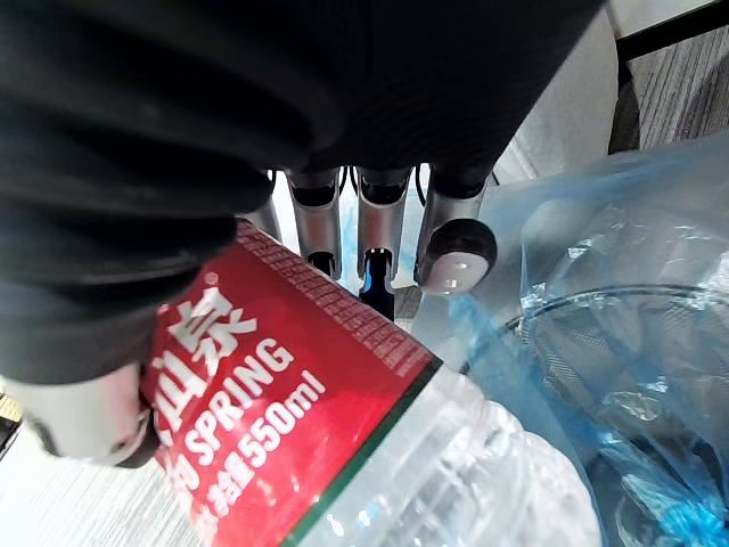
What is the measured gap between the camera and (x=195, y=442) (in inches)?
2.76

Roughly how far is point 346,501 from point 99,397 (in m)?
0.05

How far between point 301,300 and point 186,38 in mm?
53

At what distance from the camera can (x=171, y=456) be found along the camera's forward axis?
73mm

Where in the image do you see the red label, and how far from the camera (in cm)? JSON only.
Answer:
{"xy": [285, 388], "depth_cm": 7.0}

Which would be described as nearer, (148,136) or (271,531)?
(148,136)

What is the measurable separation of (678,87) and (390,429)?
0.81m

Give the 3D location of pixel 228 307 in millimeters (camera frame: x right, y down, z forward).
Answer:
(-28, 5, 77)

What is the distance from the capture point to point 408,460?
0.215ft

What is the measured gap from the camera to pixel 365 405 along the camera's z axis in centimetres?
6.8

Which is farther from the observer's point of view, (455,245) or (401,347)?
(455,245)

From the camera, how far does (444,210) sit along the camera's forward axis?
0.354 feet

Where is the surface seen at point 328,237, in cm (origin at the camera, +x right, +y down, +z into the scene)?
(-1.0, -1.9, 13.3)

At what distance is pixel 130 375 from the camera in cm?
7.0

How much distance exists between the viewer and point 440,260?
111mm

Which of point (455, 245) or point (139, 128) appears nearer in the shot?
point (139, 128)

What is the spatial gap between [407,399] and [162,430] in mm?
53

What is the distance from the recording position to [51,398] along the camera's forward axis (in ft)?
0.21
